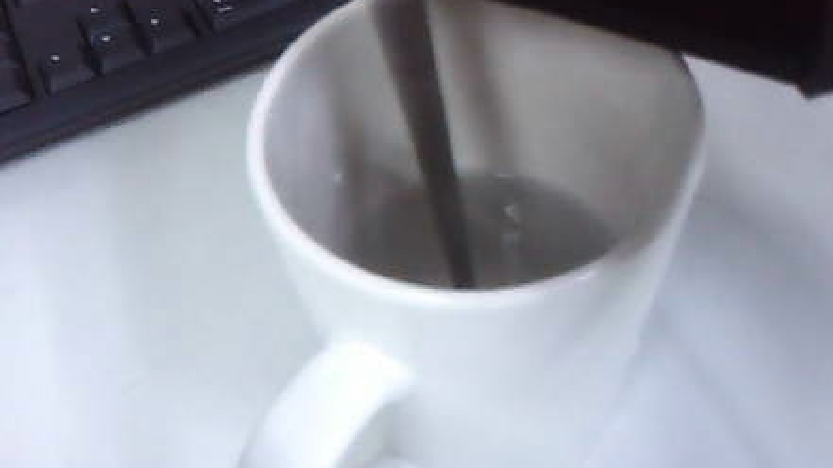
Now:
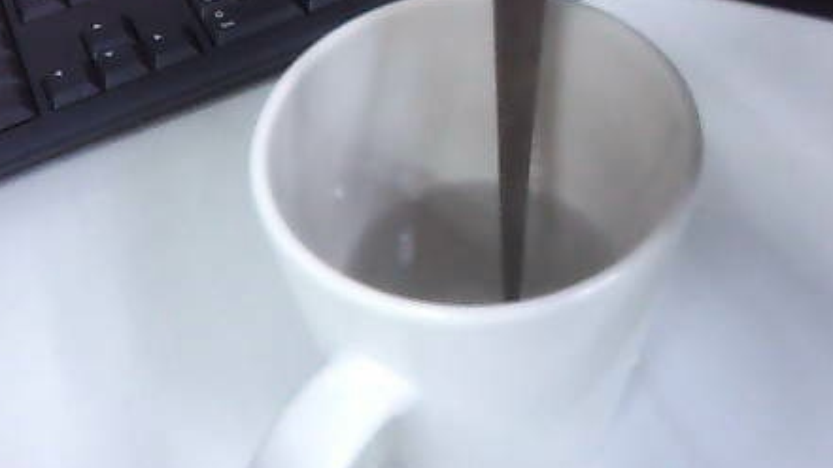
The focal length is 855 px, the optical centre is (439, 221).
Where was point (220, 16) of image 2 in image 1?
[217, 0]
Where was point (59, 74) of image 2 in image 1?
[56, 59]
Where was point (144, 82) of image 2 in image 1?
[141, 66]
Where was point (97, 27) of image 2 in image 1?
[94, 11]
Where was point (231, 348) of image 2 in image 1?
[228, 334]
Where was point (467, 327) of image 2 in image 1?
[463, 312]
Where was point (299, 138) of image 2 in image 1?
[295, 122]
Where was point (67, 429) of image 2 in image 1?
[63, 414]
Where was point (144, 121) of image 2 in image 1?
[141, 106]
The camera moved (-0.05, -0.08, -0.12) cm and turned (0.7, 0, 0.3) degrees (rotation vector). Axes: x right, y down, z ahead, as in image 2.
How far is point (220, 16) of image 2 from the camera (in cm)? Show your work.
In image 1: (217, 0)
Lens distortion: small
Corrected for the turn = (217, 0) rotated by (-0.7, 0, -0.3) degrees = (217, 12)
Shift in y = 12 - 16 = -4 px, too small to triangulate
Depth by eye ≈ 33.7 cm
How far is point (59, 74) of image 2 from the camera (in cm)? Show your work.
In image 1: (56, 59)
Lens distortion: small
Corrected for the turn = (56, 59) rotated by (-0.7, 0, -0.3) degrees = (56, 72)
Shift in x = 56 - 59 = -3 px, too small to triangulate
Depth by eye ≈ 32.2 cm
